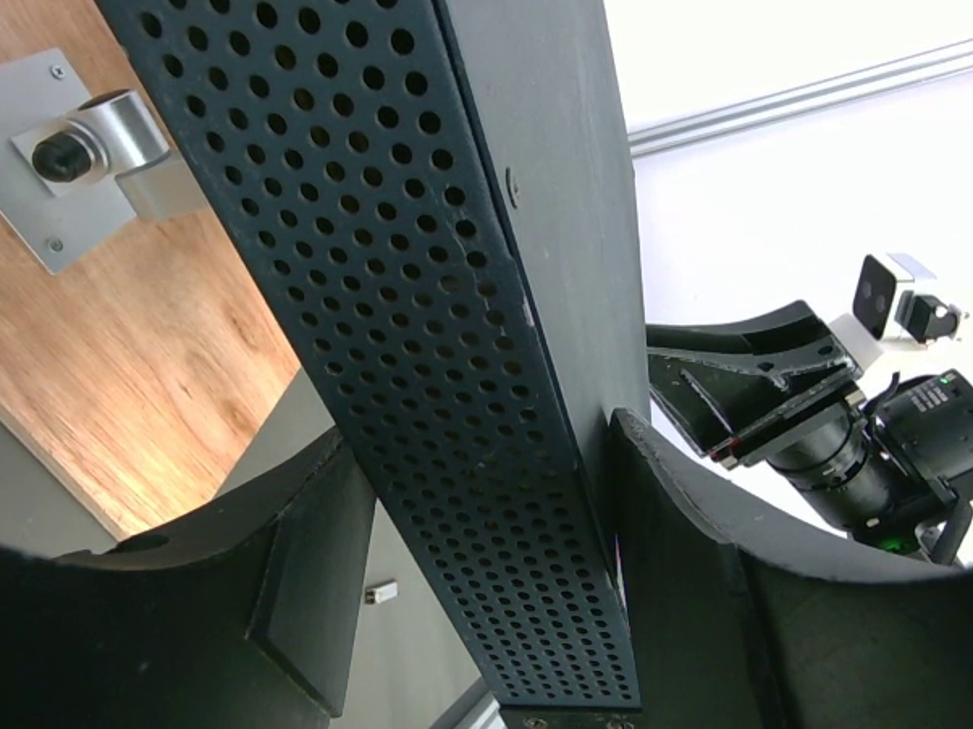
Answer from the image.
Query: What distance lies between the metal bracket near (x=31, y=99) and the tips of the gripper in cm?
Result: 35.8 cm
